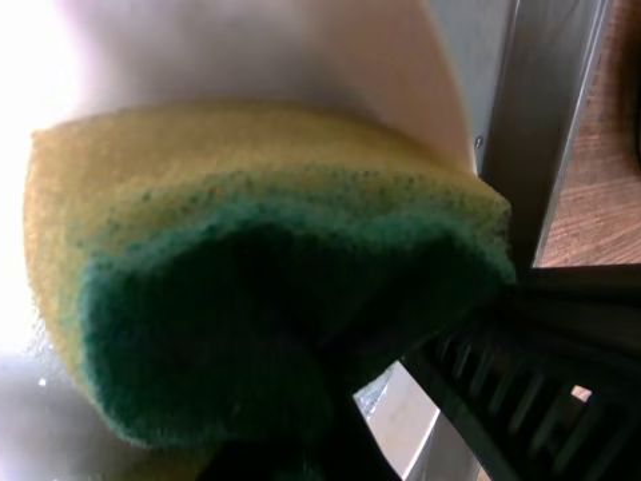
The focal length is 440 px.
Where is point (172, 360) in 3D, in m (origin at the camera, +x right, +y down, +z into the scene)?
(-0.022, 0.018, 0.063)

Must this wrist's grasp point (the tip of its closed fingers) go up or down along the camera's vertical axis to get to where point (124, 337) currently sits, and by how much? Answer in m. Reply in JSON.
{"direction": "up", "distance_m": 0.021}

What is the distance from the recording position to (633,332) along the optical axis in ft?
0.214

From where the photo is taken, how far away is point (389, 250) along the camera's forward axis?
0.068m

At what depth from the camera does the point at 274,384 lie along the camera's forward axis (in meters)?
0.069

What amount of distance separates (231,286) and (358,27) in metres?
0.051

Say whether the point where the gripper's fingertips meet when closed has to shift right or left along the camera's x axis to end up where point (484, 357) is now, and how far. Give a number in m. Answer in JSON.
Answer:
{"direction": "right", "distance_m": 0.040}

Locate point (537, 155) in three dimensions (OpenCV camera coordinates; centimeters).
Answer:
(5.6, -2.2, 11.3)

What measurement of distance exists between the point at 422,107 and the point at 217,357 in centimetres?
6.8

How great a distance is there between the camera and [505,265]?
81mm

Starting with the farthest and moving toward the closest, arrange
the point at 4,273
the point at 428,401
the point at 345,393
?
the point at 428,401, the point at 345,393, the point at 4,273

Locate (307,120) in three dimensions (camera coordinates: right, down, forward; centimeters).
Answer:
(-0.2, -2.0, 7.3)

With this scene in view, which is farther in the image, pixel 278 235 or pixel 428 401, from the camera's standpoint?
pixel 428 401

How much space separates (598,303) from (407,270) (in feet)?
0.106

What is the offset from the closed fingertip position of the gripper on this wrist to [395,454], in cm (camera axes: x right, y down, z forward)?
(3.1, 4.1, 5.7)

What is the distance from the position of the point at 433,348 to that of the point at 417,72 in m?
0.060

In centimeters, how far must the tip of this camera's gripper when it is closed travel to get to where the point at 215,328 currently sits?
3.9

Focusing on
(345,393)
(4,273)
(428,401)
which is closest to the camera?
(4,273)

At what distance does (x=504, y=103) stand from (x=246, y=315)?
88 mm

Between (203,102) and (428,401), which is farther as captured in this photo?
(428,401)

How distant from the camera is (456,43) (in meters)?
0.097

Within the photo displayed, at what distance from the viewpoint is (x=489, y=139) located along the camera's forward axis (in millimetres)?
116

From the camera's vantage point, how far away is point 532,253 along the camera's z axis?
0.122 metres

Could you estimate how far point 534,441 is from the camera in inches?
3.48

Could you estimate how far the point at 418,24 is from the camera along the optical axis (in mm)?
88
